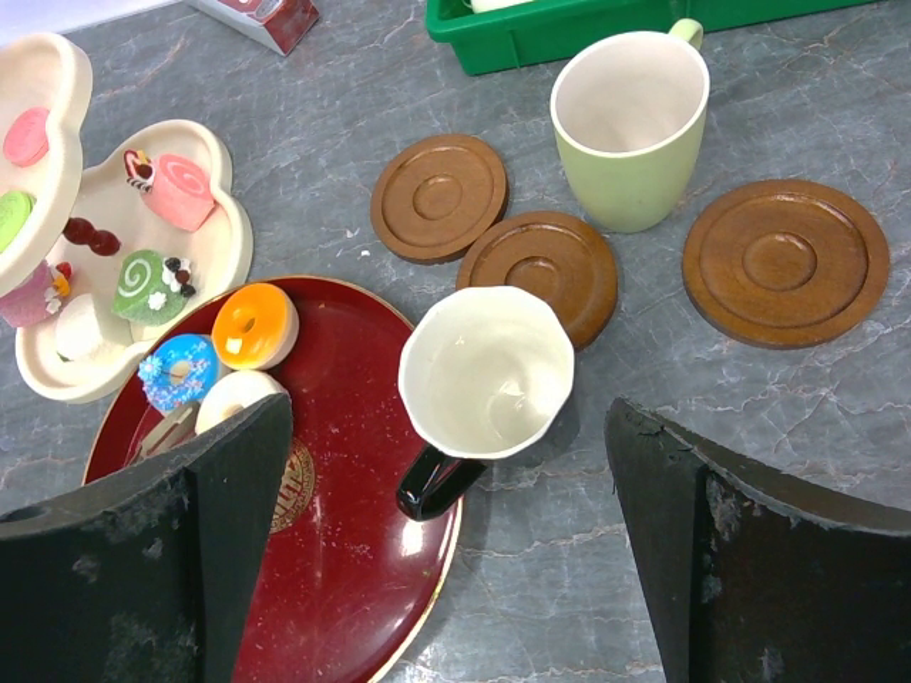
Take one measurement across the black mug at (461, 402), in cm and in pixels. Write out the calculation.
True size ~ 7.4 cm
Opposite edges: (403, 402), (562, 404)
Size in pixels = sqrt((562 - 403)**2 + (404 - 402)**2) = 159 px
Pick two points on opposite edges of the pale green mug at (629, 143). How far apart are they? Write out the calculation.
True size ~ 11.8 cm
Opposite edges: (629, 33), (629, 232)
Size in pixels = 232 - 33 = 199 px
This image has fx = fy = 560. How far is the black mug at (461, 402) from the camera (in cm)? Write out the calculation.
Depth = focal length * true size / size in pixels = 560 * 7.4 / 159 = 26.1 cm
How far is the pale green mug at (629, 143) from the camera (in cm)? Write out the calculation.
Depth = focal length * true size / size in pixels = 560 * 11.8 / 199 = 33.2 cm
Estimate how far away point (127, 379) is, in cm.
47.1
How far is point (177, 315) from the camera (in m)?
0.466
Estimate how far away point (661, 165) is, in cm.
29.5
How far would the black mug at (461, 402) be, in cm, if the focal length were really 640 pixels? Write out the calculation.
Depth = focal length * true size / size in pixels = 640 * 7.4 / 159 = 29.8 cm
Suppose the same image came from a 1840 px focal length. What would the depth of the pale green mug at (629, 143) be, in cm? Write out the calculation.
Depth = focal length * true size / size in pixels = 1840 * 11.8 / 199 = 109.1 cm
